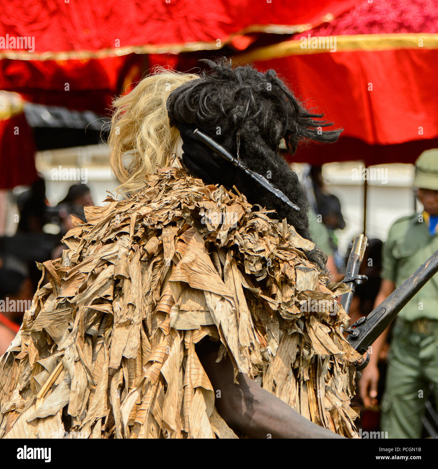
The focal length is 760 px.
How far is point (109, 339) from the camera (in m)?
1.18
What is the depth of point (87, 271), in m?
1.20
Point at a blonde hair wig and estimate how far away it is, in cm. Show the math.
Pixel: (144, 129)
Endpoints: (122, 192), (164, 69)
Apparent size = √((164 - 122)² + (192 - 69)²) = 130 px
True size ≈ 25.1 cm
Depth = focal length · true size / apparent size = 760 · 25.1 / 130 = 146.7 cm
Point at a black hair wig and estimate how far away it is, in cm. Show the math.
Pixel: (252, 132)
Endpoints: (203, 60), (325, 261)
Apparent size = √((325 - 203)² + (261 - 60)²) = 235 px
True size ≈ 41.2 cm
Depth = focal length · true size / apparent size = 760 · 41.2 / 235 = 133.2 cm
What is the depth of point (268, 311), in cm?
120.9
